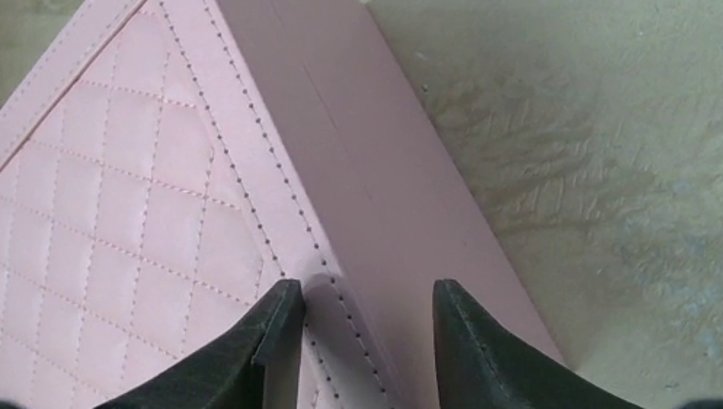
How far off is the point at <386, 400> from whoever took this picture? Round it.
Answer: about 14 centimetres
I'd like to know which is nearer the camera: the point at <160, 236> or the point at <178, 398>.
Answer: the point at <178, 398>
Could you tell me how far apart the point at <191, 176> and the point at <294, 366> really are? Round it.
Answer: about 7 centimetres
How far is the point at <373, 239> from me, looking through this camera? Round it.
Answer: about 16 centimetres
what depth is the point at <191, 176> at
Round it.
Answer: about 17 centimetres
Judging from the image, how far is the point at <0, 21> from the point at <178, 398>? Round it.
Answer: about 45 centimetres
